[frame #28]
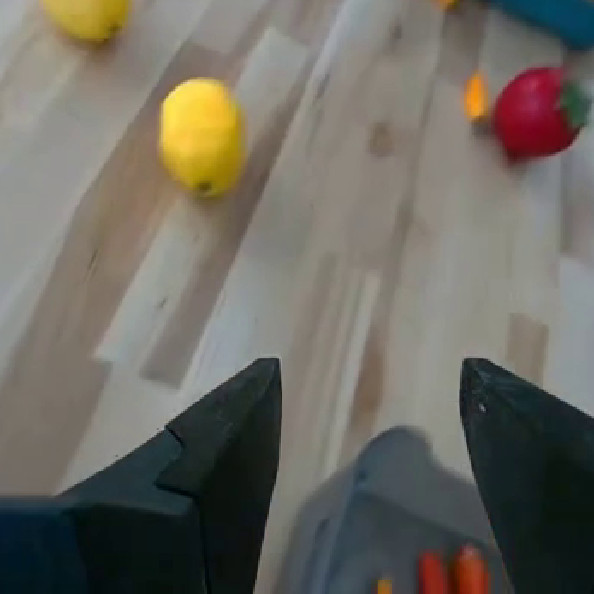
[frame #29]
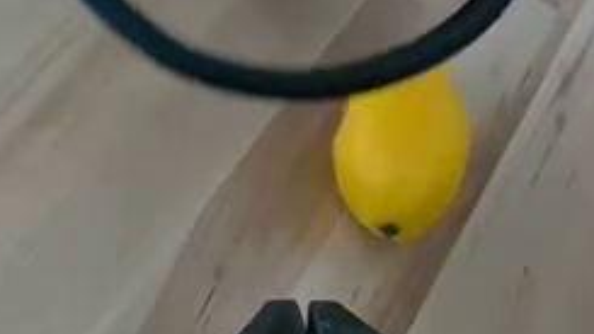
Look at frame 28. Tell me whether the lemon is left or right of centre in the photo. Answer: left
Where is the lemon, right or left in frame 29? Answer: right
